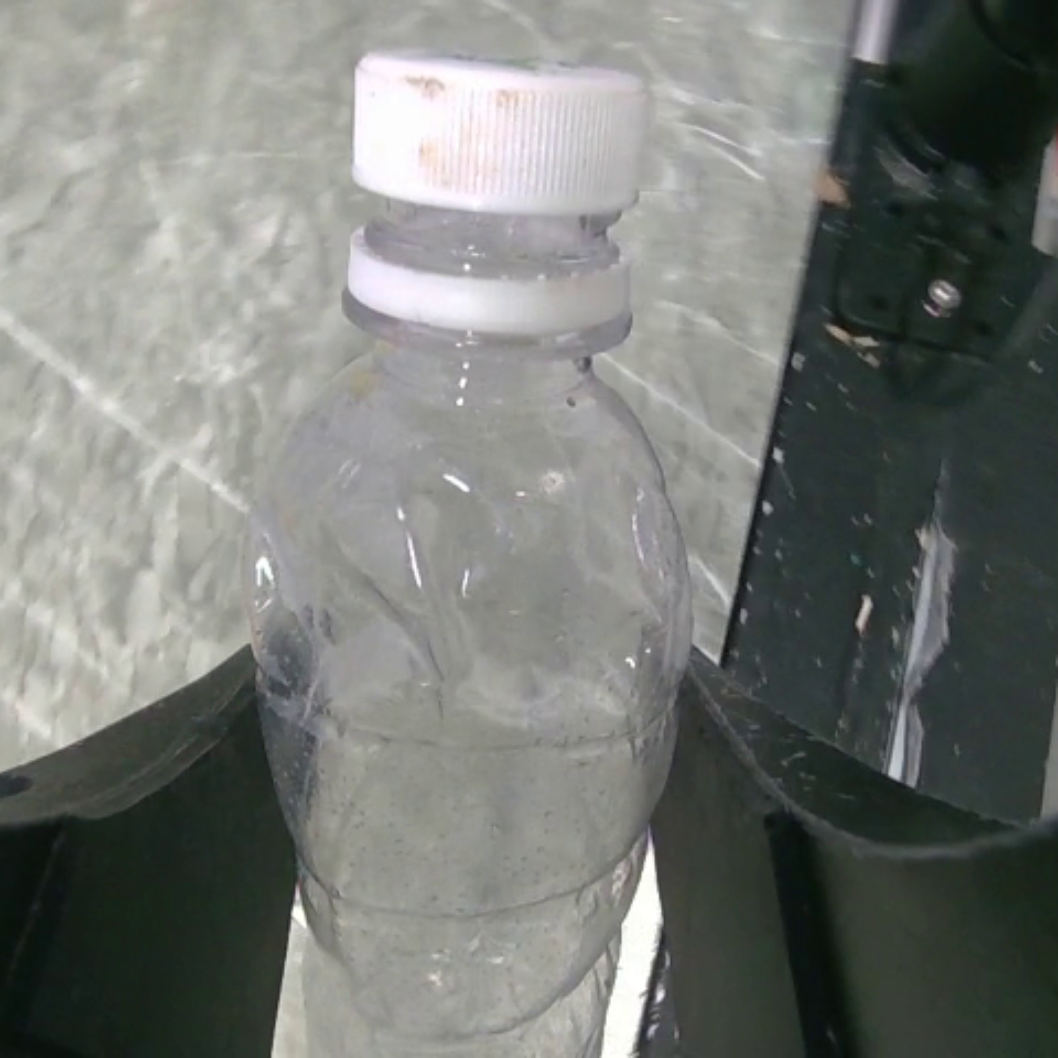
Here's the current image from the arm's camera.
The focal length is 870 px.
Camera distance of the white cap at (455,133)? Somewhere near 7.6 centimeters.
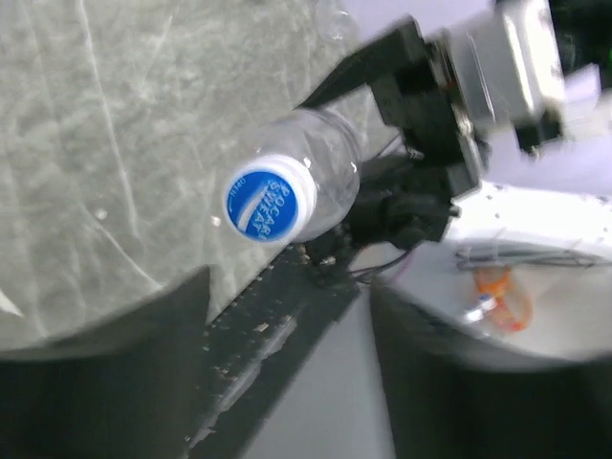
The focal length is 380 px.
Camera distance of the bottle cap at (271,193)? Somewhere near 12.2 centimeters.
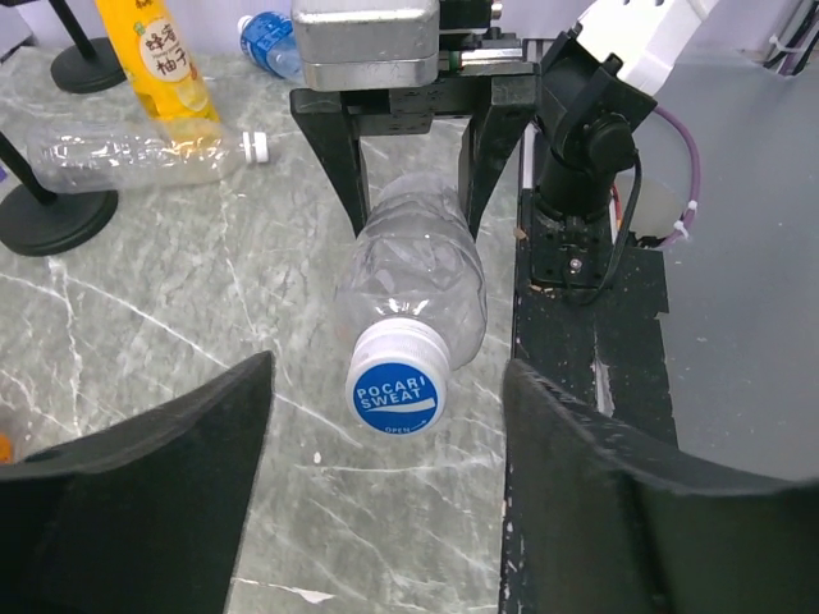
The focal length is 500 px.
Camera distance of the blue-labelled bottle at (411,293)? Somewhere near 16.9 centimeters.
